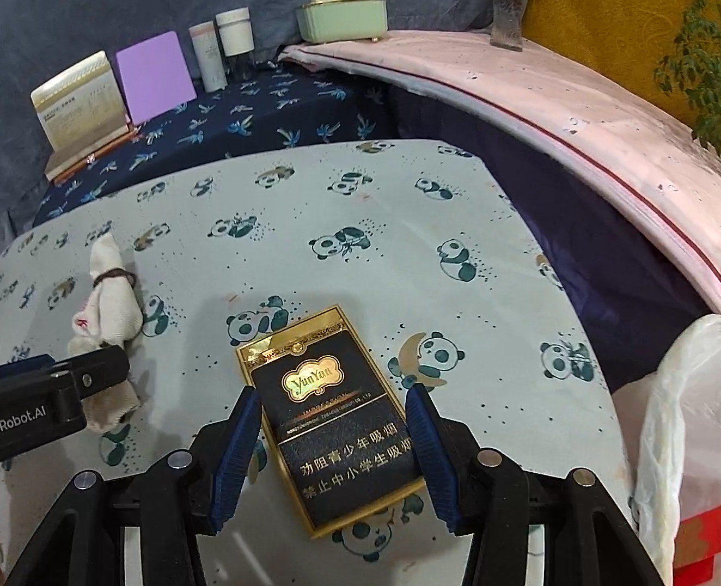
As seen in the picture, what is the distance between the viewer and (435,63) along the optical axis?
378 millimetres

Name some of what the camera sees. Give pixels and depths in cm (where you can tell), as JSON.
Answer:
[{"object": "cigarette pack", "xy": [331, 418], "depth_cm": 12.7}, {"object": "white plastic bag", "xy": [701, 434]}]

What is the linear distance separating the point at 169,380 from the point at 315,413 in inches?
3.36

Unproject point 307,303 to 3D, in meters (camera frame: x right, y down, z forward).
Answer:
(-0.029, 0.005, 0.181)

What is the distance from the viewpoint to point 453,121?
528mm

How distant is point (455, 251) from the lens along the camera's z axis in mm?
203

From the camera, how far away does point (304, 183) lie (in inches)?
10.24

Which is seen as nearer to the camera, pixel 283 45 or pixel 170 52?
pixel 170 52

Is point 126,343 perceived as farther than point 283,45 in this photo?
No

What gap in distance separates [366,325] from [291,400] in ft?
0.183

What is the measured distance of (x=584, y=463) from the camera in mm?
114

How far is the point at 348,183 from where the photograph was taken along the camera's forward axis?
0.257 meters

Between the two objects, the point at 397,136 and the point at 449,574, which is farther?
the point at 397,136

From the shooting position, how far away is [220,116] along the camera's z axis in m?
0.514

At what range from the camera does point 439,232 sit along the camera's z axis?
215 mm

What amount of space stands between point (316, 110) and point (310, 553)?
61.2 centimetres

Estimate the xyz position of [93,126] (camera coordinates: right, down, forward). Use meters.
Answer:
(-0.608, -0.404, 0.530)

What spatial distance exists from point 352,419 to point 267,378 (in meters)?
0.042
